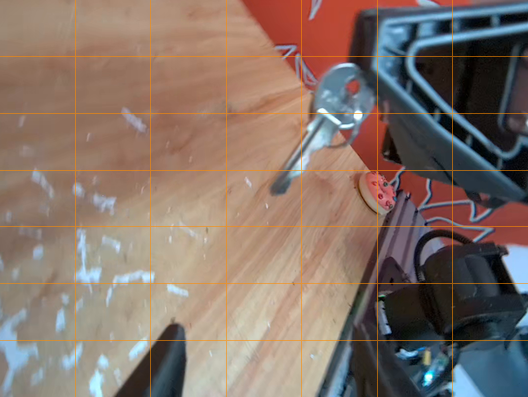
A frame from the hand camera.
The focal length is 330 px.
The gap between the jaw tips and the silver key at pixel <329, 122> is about 61 mm.
